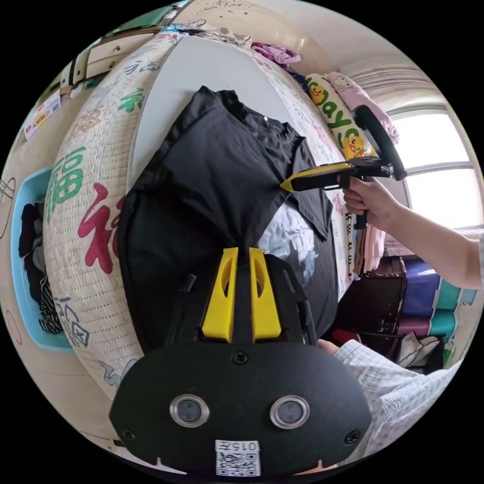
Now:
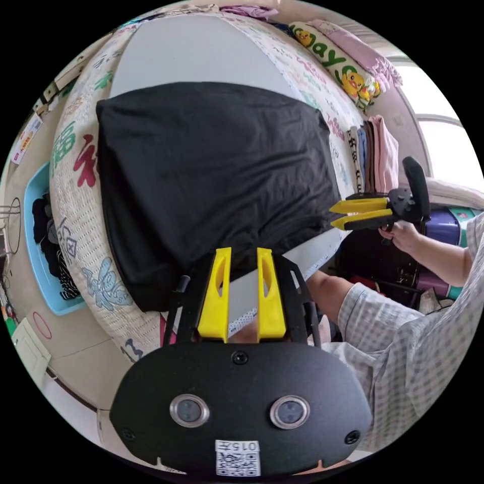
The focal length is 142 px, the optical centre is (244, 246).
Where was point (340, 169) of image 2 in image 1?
[338, 247]
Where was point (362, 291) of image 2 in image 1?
[349, 355]
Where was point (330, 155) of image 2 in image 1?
[332, 237]
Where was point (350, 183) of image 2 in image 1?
[343, 257]
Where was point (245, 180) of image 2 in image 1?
hidden
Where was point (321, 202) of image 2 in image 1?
[324, 289]
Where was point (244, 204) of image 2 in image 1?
hidden
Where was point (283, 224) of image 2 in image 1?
hidden
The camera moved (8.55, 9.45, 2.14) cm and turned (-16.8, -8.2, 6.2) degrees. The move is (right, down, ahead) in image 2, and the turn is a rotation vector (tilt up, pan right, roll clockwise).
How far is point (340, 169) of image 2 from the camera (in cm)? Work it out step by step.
Match in image 1: (338, 247)
Lens distortion: too large to triangulate
Depth by eye ≈ 36.7 cm
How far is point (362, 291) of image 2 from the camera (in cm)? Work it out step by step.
Match in image 1: (349, 355)
Lens distortion: too large to triangulate
Depth by eye ≈ 31.4 cm
